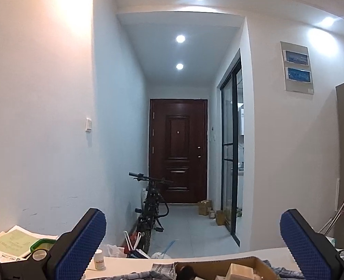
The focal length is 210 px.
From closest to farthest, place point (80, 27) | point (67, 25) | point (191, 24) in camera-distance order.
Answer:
point (67, 25) → point (80, 27) → point (191, 24)

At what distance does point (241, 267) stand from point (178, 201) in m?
3.994

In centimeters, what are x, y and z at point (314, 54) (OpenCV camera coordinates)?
(140.7, -89.3, 164.7)

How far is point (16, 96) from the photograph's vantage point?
66.7 cm

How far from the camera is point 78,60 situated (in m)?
1.181

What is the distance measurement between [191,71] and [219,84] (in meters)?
0.540

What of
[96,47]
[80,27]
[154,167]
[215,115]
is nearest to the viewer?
[80,27]

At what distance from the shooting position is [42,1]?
2.237ft

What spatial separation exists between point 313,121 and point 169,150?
120.56 inches

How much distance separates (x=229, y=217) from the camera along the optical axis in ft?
8.948

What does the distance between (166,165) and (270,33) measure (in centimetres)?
323.0

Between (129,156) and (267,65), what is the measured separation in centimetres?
193.9

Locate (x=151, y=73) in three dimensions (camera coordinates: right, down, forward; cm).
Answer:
(-38.0, -117.4, 362.9)

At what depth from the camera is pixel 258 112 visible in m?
1.633

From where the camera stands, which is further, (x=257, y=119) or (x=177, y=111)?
(x=177, y=111)

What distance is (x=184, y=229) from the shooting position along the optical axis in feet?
9.305

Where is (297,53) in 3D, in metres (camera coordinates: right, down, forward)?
(1.180, -0.852, 1.644)

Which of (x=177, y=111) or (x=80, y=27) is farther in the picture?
(x=177, y=111)

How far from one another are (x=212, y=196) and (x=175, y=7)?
3176mm

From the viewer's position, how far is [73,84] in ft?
3.818

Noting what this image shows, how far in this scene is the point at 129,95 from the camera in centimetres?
260.9

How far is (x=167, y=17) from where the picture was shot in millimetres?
1855

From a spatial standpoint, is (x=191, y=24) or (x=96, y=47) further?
(x=191, y=24)
